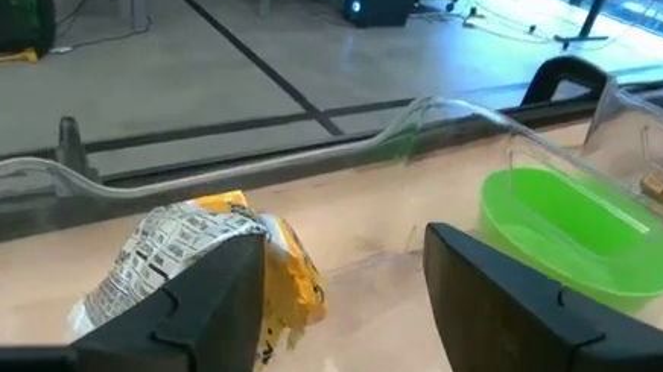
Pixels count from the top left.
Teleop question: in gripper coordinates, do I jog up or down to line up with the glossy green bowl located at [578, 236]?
Down

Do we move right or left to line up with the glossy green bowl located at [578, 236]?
Right

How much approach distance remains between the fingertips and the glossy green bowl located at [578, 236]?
217 mm

